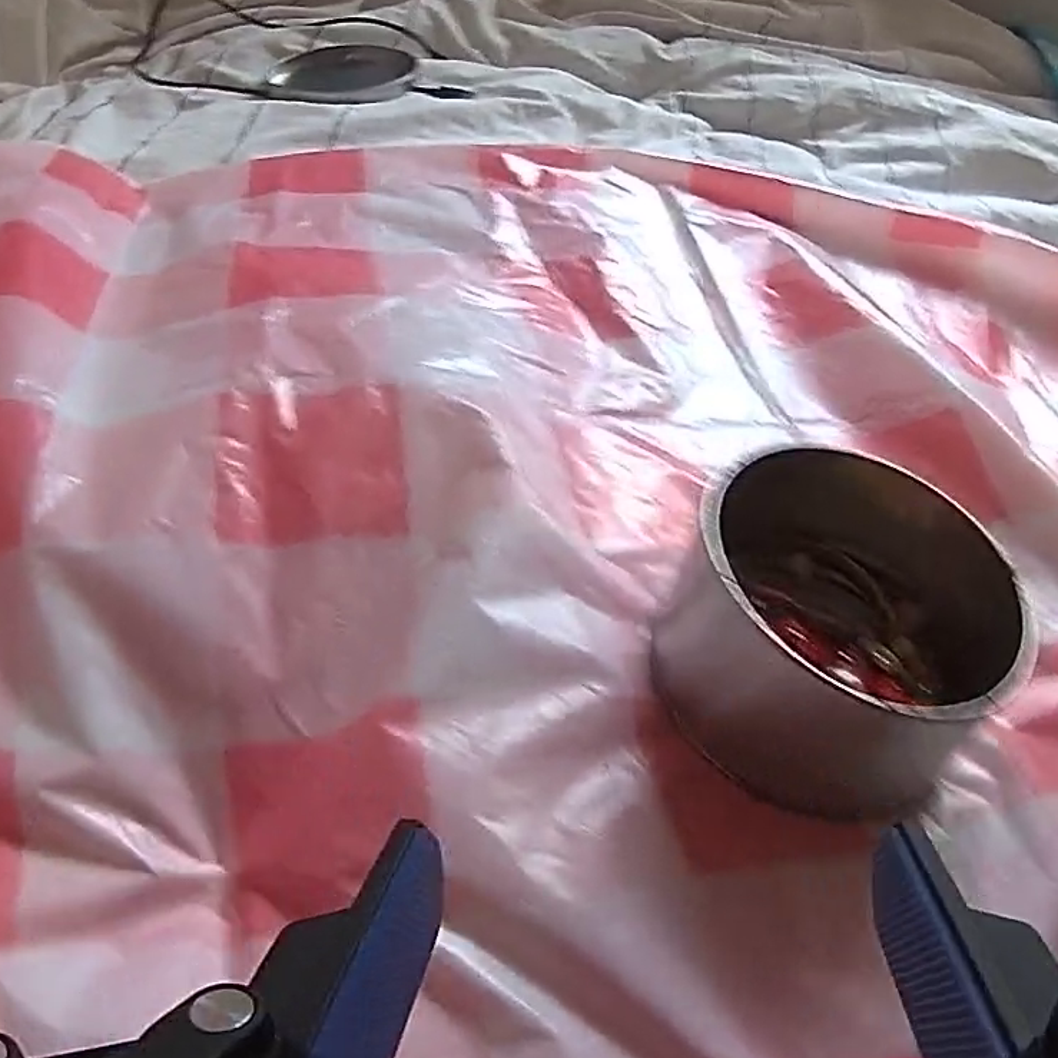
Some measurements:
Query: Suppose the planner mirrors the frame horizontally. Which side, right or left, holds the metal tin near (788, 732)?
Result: Left
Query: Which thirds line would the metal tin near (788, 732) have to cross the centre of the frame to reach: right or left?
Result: Left
